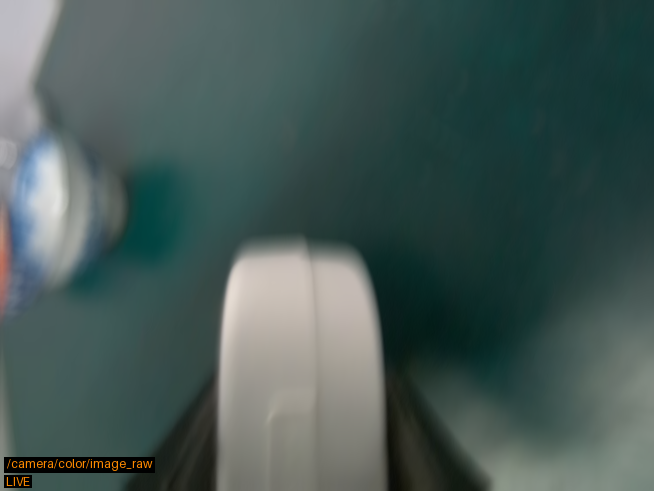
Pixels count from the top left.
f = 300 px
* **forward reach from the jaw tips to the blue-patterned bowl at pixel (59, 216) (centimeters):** 13
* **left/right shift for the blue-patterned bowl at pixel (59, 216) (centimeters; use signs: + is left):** 18
